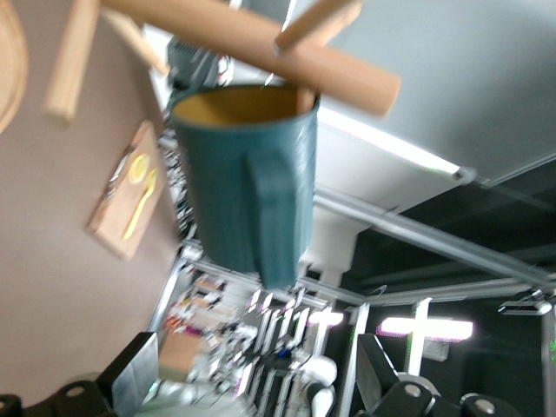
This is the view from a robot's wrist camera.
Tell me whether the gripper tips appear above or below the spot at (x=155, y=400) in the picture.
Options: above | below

above

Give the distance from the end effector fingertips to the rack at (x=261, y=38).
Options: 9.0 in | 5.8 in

5.8 in

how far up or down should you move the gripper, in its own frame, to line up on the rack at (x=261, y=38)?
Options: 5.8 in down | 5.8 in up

5.8 in up

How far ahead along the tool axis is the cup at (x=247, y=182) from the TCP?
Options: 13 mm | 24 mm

13 mm

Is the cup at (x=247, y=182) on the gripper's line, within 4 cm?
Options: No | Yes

No

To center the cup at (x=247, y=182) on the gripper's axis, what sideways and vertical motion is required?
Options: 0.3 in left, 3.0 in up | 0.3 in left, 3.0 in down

0.3 in left, 3.0 in up

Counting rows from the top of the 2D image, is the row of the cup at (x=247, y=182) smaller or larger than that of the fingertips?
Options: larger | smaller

smaller

